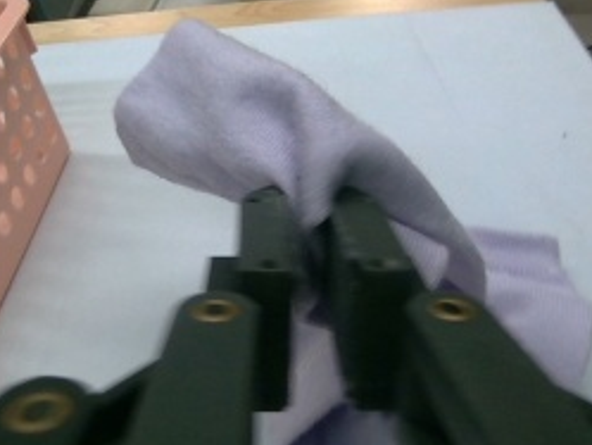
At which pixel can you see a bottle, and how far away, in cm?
Not visible
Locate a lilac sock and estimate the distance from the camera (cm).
(319,143), 10.6 centimeters
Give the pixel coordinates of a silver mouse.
Not in this picture
